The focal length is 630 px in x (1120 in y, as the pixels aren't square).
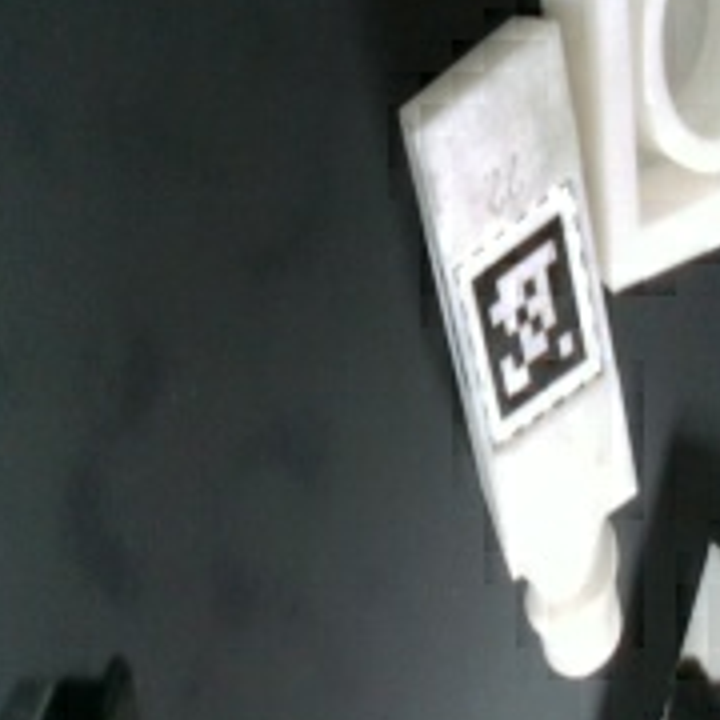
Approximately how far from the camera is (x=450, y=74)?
0.486ft

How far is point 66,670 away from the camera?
0.176 meters

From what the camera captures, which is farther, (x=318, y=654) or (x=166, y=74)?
(x=318, y=654)

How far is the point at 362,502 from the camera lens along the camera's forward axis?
0.172 metres

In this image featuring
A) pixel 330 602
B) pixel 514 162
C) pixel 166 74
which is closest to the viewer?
pixel 514 162

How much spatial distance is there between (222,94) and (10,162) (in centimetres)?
5.1

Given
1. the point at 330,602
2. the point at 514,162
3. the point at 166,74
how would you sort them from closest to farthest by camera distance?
1. the point at 514,162
2. the point at 166,74
3. the point at 330,602

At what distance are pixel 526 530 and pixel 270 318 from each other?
70 millimetres

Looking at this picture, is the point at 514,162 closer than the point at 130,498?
Yes

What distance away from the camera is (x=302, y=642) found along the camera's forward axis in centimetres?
17.8

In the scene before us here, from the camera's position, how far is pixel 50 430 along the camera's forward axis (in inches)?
6.43

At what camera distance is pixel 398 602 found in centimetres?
17.8

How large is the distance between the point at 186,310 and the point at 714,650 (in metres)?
0.152

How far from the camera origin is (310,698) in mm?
182

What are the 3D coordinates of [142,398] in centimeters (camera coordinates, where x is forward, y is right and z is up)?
(16.4, -5.6, -0.6)

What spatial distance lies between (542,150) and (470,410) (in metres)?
0.040

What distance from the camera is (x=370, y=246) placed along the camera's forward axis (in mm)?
160

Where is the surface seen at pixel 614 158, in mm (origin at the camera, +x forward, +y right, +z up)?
(129, 52, 23)

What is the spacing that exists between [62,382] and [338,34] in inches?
3.36

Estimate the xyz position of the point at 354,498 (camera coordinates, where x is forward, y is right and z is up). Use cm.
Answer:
(17.2, -0.2, -2.1)

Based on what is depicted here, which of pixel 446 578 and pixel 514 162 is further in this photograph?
pixel 446 578

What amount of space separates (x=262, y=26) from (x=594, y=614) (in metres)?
0.112

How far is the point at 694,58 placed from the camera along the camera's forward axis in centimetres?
15.5
